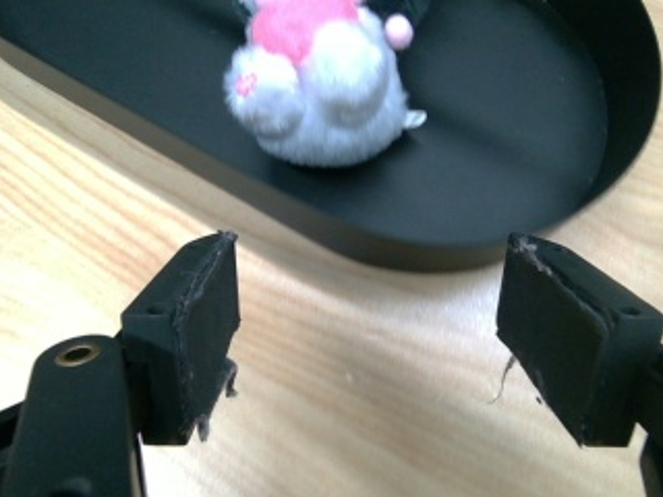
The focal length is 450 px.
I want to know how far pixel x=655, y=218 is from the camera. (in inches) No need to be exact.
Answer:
6
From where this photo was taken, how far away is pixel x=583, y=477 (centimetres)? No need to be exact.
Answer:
13
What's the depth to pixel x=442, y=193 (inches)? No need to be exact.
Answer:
7
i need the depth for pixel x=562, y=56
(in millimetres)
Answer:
186
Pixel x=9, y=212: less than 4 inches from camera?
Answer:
No.
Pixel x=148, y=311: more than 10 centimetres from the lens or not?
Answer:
No.
